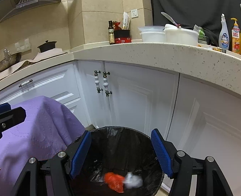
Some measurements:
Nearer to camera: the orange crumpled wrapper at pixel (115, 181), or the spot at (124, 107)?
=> The orange crumpled wrapper at pixel (115, 181).
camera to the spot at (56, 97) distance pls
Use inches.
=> About 30 inches.
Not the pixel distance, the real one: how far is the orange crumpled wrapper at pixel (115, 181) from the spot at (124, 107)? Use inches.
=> About 12 inches.
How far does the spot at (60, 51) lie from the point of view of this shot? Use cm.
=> About 78 centimetres.
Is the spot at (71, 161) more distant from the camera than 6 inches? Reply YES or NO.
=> NO.
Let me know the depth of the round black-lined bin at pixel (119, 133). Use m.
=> About 0.35 metres.
